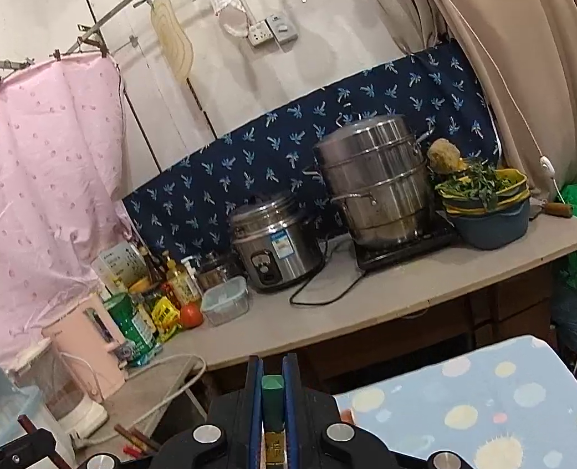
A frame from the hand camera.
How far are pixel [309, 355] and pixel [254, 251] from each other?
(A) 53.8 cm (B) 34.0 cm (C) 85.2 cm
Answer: (B)
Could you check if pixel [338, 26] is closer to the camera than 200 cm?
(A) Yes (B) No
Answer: (A)
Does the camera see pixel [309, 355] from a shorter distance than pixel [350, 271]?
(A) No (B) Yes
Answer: (B)
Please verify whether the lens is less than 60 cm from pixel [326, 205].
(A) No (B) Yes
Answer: (A)
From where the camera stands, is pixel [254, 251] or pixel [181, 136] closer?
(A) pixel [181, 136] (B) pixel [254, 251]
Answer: (B)
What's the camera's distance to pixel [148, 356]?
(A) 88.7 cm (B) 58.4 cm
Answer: (A)
